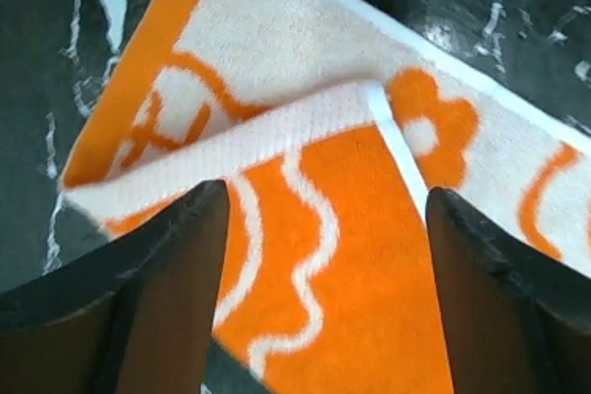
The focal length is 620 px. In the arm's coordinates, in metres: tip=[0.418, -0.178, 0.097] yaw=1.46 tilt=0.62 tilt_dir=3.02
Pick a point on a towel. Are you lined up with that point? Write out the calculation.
Towel: at (247, 75)
Spot straight below the gripper: (328, 126)
Offset right in the image ~ -0.030 m
Offset up in the image ~ 0.018 m
Image right, in the arm's axes = (cos(yaw), sin(yaw)) = (cos(1.46), sin(1.46)) = (0.111, 0.994)
Image up, in the arm's axes = (-sin(yaw), cos(yaw)) = (-0.994, 0.111)
Move = offset right * image right + offset up * image up = -0.030 * (0.111, 0.994) + 0.018 * (-0.994, 0.111) = (-0.021, -0.028) m
Goal = tip + move = (0.418, -0.178) + (-0.021, -0.028) = (0.397, -0.206) m
Length of the move = sqrt((-0.021)**2 + (-0.028)**2) = 0.035 m
Lined up (within 0.02 m)? 0.035 >= 0.02, so no
